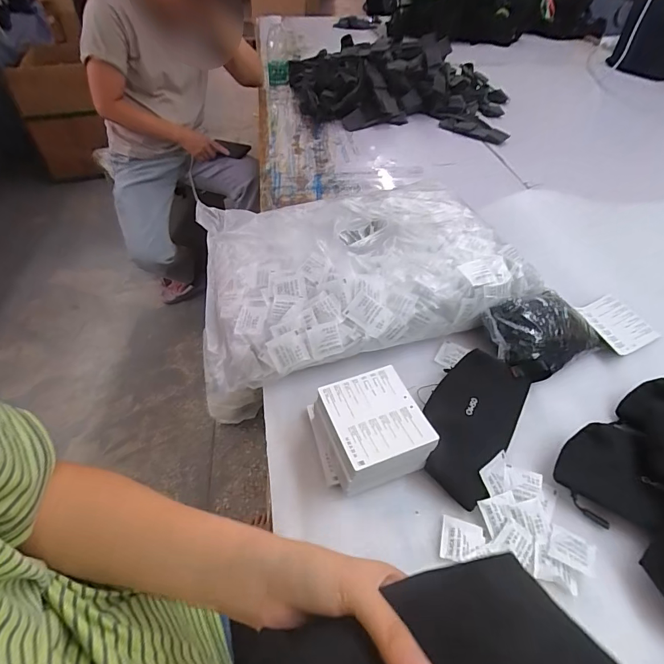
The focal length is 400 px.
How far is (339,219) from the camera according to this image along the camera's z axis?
60.4 cm

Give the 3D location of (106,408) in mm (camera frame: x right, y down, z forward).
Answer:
(-781, 264, 1391)

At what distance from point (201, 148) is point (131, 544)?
1340 millimetres

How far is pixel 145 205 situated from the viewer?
4.157ft

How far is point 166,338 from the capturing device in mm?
1666

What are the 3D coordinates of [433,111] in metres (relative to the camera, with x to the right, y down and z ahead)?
(0.309, -0.672, 1.224)

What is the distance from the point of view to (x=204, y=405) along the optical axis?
1.388m

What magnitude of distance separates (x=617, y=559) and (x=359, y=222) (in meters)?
0.501

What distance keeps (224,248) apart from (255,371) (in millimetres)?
224

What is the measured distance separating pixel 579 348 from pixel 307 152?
2.668ft

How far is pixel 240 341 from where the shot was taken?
50.7cm

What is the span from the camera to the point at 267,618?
0.785ft

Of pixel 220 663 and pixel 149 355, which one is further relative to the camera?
pixel 149 355

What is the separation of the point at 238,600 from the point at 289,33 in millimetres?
2589

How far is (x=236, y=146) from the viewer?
54.29 inches

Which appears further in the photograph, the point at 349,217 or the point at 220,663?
the point at 349,217

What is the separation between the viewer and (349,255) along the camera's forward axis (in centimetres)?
53.1

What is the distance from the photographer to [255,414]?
135.1 centimetres

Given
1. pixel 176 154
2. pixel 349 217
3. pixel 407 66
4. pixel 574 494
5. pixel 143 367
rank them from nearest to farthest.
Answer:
1. pixel 574 494
2. pixel 349 217
3. pixel 407 66
4. pixel 176 154
5. pixel 143 367

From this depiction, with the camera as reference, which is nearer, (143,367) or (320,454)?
(320,454)

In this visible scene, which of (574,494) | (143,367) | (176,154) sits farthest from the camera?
(143,367)

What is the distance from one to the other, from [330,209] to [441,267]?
0.211m

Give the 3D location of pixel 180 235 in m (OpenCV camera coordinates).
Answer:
(-0.666, -0.424, 1.760)
